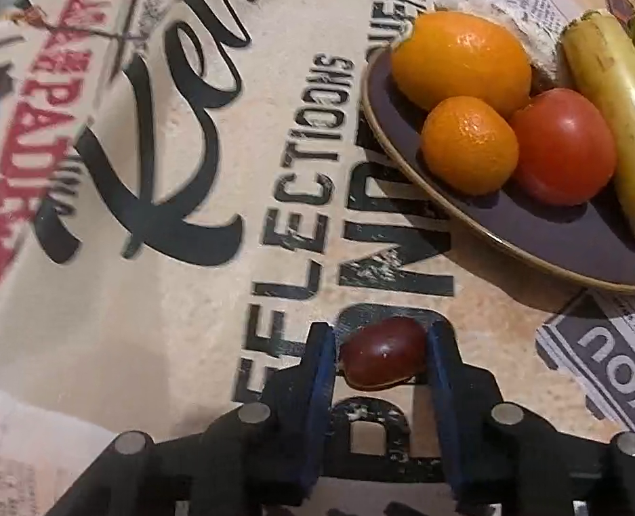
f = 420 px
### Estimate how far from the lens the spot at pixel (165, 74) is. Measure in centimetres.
approx. 17.9 centimetres

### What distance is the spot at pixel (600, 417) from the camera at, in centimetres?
approx. 11.0 centimetres

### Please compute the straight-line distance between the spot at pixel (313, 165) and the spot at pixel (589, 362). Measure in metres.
approx. 0.132 metres

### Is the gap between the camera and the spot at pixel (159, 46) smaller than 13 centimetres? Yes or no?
no

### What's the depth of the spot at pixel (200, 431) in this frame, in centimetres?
approx. 11.6 centimetres

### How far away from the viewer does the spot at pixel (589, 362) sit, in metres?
approx. 0.124 metres

